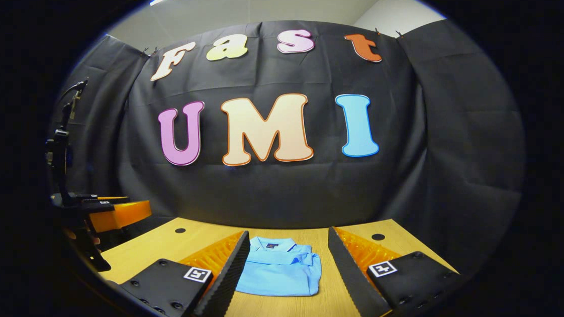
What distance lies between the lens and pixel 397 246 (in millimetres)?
351

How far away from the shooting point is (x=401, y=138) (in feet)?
1.972

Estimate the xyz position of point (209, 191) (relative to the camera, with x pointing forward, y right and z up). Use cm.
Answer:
(64.2, -32.0, -16.3)

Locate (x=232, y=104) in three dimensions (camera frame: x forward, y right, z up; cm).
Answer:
(61.1, -20.4, 25.3)

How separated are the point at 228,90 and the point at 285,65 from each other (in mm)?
292

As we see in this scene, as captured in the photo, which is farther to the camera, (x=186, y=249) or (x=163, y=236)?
(x=163, y=236)

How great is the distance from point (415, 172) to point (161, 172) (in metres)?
1.230

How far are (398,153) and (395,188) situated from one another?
0.615ft

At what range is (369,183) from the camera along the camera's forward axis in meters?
0.600

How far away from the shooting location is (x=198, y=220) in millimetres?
655

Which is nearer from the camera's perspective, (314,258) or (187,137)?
(314,258)

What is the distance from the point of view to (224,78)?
0.624 m

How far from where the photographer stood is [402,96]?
61.0cm

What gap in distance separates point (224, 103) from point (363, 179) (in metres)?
0.685

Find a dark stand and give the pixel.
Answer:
(60,152)

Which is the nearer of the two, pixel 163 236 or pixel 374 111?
pixel 163 236

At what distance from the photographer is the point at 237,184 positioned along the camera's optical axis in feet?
2.032

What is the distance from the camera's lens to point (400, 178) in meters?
0.610
